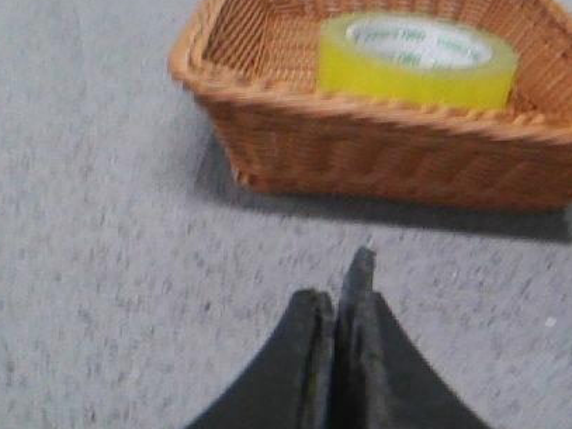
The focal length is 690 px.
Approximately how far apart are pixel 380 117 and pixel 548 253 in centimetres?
11.1

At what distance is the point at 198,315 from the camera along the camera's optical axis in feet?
0.866

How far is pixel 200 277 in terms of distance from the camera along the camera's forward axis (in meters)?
0.283

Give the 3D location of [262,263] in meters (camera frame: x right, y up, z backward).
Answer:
(-0.010, -0.021, -0.294)

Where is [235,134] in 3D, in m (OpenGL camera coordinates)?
(-0.022, 0.036, -0.309)

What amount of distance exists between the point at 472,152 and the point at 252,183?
107 mm

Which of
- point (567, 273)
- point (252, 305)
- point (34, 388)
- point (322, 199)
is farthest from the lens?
point (322, 199)

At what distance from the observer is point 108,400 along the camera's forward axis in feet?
0.747

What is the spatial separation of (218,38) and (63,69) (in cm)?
12.7

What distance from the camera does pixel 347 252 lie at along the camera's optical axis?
0.305m

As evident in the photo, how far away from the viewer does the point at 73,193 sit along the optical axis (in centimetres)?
32.9

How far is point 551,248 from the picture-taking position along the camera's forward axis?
32.4cm

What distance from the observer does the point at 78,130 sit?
382mm

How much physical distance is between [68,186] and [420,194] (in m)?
0.168

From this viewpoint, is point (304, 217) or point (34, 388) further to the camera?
point (304, 217)

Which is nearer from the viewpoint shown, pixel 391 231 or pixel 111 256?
pixel 111 256

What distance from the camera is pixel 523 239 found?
12.94 inches

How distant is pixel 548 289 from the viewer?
296mm

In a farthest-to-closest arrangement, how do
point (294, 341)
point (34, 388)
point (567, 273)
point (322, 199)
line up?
point (322, 199), point (567, 273), point (34, 388), point (294, 341)

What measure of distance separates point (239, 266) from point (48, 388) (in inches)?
3.51

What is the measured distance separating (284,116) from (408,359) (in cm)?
20.5

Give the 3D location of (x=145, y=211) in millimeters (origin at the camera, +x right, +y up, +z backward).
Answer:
(-63, 1, -320)
